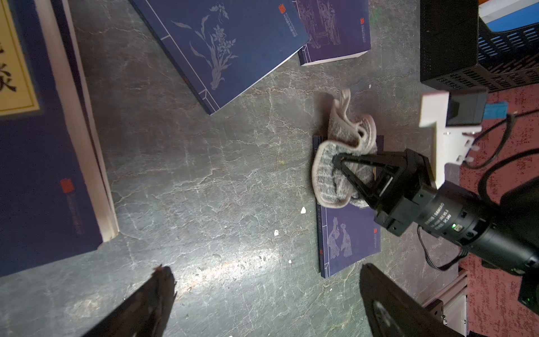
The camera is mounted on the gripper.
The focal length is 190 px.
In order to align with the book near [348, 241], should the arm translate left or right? The book near [348, 241] lies to the gripper's right.
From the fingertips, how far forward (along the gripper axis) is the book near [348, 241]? Looking down the gripper's axis, the fingertips are behind the book near [348, 241] by 147 millimeters.
